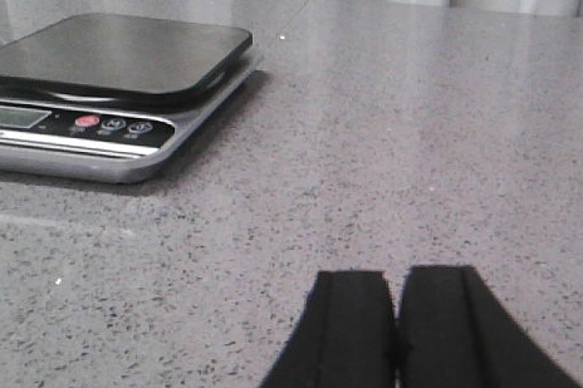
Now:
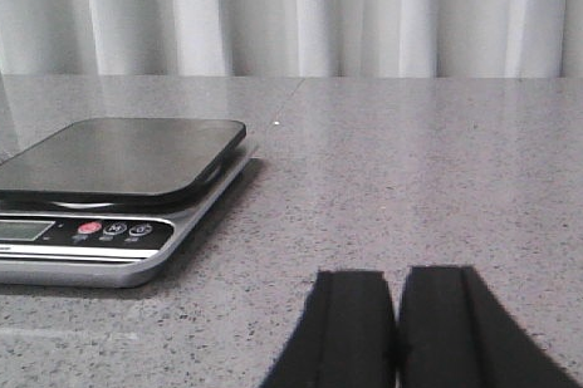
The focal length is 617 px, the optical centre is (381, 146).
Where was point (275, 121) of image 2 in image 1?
[281, 35]
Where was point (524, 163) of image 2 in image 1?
[535, 98]
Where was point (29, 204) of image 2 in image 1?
[25, 91]
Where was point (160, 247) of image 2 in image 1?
[160, 146]
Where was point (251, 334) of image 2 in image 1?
[251, 239]
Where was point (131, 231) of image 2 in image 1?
[130, 128]
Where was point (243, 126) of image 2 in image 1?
[249, 34]
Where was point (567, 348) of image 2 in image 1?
[570, 278]
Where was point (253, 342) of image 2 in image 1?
[252, 246]
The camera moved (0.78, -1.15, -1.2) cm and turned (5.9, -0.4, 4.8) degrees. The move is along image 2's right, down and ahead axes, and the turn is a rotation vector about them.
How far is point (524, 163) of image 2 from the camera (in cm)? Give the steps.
In image 1: (535, 98)
Lens distortion: small
Without the rotation = (535, 98) rotated by (-5.9, 0.4, -4.8) degrees = (537, 149)
Parallax in y = 149 − 163 = -14 px
Pixels from centre = 149 − 146 = 3 px
Depth = (focal length × move down − pixels from centre × move ahead) / parallax = (617 × (-1.15) − 3 × (-1.2)) / (-14) = (-709.55 − (-3.6)) / (-14) = -705.95 / (-14) = 50.4 cm
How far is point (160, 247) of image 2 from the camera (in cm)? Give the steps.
In image 1: (160, 146)
Lens distortion: small
Without the rotation = (160, 146) rotated by (-5.9, 0.4, -4.8) degrees = (167, 228)
Parallax in y = 228 − 247 = -19 px
Pixels from centre = 228 − 146 = 82 px
Depth = (focal length × move down − pixels from centre × move ahead) / parallax = (617 × (-1.15) − 82 × (-1.2)) / (-19) = (-709.55 − (-98.4)) / (-19) = -611.15 / (-19) = 32.2 cm
